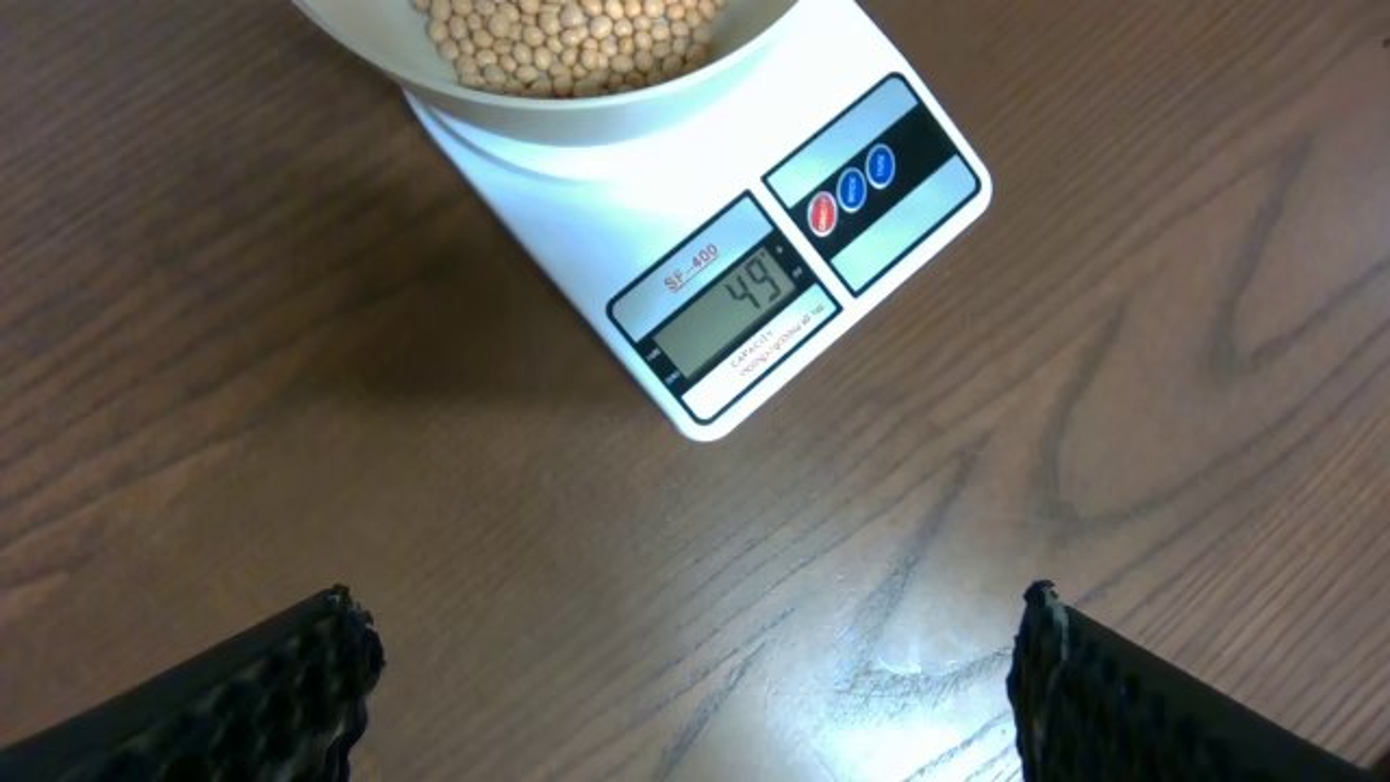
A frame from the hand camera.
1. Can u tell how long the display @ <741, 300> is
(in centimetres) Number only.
5.1
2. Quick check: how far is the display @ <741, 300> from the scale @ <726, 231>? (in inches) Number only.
1.0
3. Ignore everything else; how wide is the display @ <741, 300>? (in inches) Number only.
0.8
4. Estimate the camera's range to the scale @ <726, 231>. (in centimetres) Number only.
25.1
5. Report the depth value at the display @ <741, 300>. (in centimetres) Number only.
25.2
